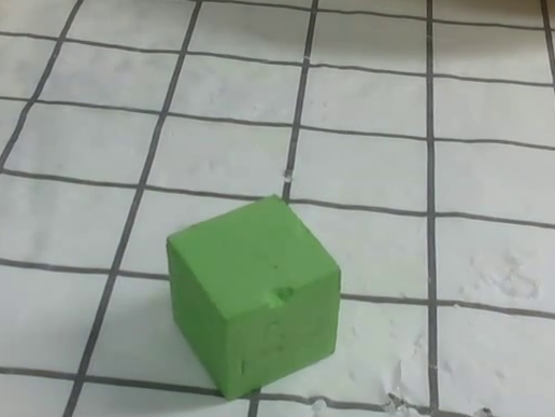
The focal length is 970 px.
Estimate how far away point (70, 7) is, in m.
0.410
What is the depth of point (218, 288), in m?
0.246
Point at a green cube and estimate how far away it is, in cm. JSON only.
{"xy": [252, 290], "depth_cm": 24.5}
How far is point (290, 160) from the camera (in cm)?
34.0
